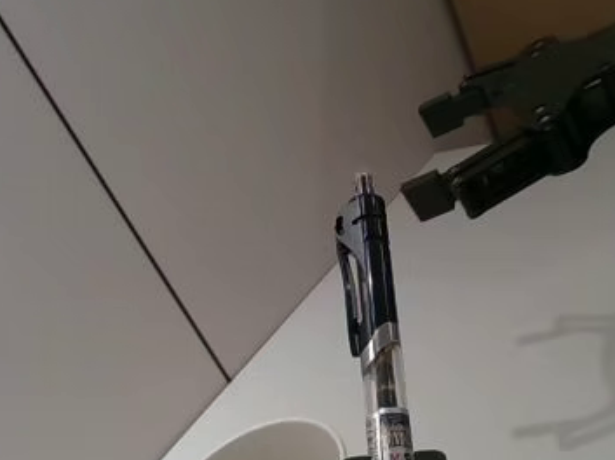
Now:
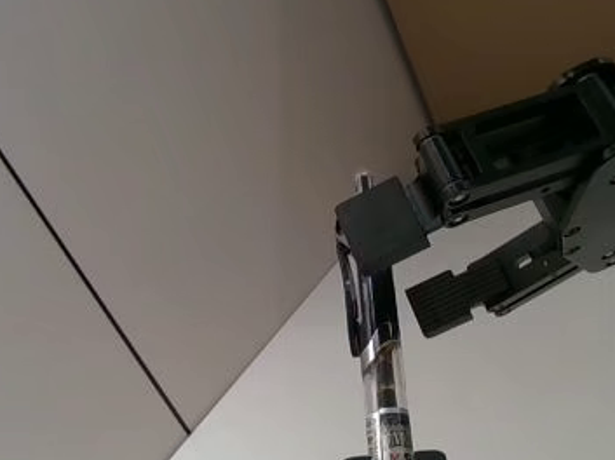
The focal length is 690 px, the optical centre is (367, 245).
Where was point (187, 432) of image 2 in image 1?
[227, 380]
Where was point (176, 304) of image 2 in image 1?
[220, 253]
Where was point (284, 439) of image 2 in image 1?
[323, 388]
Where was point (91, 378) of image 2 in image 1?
[138, 324]
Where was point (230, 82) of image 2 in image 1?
[274, 33]
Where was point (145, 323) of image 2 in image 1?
[189, 271]
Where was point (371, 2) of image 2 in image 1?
out of view
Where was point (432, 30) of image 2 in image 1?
out of view
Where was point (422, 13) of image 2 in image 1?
out of view
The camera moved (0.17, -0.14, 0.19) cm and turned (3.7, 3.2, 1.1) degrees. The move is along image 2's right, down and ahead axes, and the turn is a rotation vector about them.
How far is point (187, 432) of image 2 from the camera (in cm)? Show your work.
Same point in image 1: (227, 380)
Lens distortion: small
With the camera's turn undone = (227, 380) rotated by (-3.7, -3.2, -1.1) degrees = (187, 432)
Disparity in x = 187 − 187 = 0 px, too small to triangulate
Estimated depth ≈ 58.6 cm
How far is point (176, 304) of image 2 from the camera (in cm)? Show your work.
Same point in image 1: (220, 253)
Lens distortion: small
With the camera's turn undone = (220, 253) rotated by (-3.7, -3.2, -1.1) degrees = (179, 301)
Disparity in x = 179 − 176 = 3 px, too small to triangulate
Estimated depth ≈ 59.4 cm
